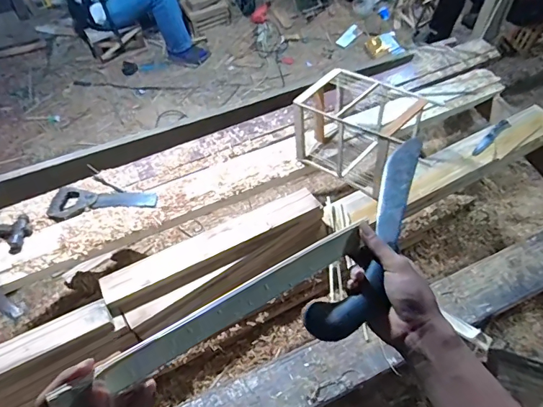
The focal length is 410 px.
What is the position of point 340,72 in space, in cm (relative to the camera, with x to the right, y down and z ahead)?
(20.9, -39.8, 124.9)

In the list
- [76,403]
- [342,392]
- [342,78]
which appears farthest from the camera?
[342,78]

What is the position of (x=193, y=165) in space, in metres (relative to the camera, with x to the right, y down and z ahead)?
(-0.252, -0.122, 1.323)

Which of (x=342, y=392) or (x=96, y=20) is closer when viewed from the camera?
(x=342, y=392)

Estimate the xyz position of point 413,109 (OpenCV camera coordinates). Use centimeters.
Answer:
(39.9, -26.5, 115.7)

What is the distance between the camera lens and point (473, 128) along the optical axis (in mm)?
2118

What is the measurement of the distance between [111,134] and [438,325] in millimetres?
2161

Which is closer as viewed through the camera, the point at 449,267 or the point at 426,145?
the point at 449,267

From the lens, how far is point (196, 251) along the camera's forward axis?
0.99 meters

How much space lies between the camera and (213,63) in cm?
256.1

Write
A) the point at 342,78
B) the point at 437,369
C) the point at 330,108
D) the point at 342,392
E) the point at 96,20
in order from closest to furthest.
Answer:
the point at 437,369 < the point at 342,392 < the point at 342,78 < the point at 330,108 < the point at 96,20

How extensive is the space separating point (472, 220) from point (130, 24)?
2.22 m

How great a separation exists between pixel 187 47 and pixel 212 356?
2.03 meters

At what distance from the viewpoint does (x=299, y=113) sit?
1210 millimetres

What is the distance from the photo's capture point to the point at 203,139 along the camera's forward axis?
138.4cm

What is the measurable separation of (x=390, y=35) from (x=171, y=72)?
140.8 centimetres

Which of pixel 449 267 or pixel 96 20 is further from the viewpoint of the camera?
pixel 96 20

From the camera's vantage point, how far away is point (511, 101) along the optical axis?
2.46 metres

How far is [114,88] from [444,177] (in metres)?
1.98

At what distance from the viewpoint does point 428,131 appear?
2122 millimetres

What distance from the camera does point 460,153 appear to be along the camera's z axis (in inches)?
52.47

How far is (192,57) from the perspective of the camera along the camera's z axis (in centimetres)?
263.7

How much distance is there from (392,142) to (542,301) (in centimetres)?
103.1
